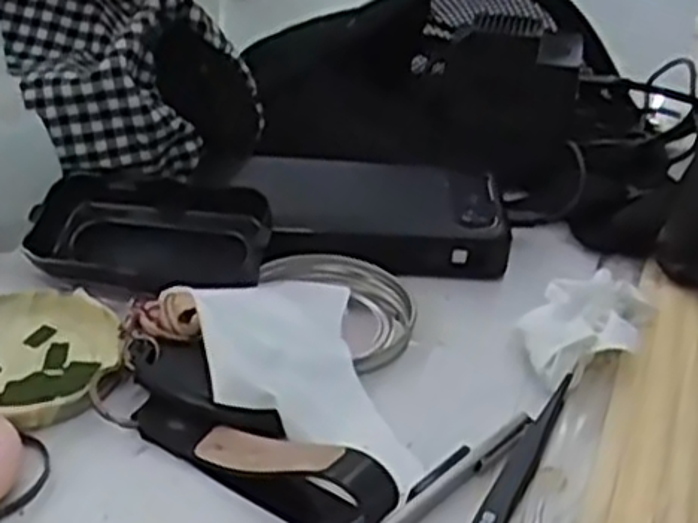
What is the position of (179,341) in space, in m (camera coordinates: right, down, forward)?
(-0.066, 0.031, 0.377)

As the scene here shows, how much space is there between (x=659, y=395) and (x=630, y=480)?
0.055 metres

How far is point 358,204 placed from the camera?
1.549 ft

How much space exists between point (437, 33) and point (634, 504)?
37.7cm

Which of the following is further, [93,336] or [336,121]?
[336,121]

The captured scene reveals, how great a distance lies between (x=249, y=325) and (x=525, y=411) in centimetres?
11.4

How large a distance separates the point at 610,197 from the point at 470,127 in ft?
0.358

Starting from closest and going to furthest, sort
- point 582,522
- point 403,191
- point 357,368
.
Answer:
point 582,522
point 357,368
point 403,191

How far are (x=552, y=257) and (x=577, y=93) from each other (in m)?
0.137

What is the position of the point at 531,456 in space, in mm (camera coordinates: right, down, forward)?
(68, 73, 364)

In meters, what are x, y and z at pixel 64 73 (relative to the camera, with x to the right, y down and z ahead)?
(-0.136, -0.090, 0.459)

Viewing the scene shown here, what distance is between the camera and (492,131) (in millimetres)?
576

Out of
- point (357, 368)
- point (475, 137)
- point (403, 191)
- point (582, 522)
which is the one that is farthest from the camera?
point (475, 137)

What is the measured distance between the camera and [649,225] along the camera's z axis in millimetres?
502

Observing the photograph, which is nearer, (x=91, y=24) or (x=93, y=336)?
(x=93, y=336)

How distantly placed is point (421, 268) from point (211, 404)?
147mm

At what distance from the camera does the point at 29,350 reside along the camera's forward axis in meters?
0.400

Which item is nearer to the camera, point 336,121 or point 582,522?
point 582,522

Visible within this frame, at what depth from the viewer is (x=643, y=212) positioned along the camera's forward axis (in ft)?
1.660

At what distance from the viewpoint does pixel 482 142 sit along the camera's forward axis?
57.7cm

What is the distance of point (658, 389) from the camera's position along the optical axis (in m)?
0.398

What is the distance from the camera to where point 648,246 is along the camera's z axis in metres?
0.498

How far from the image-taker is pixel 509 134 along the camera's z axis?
574 millimetres
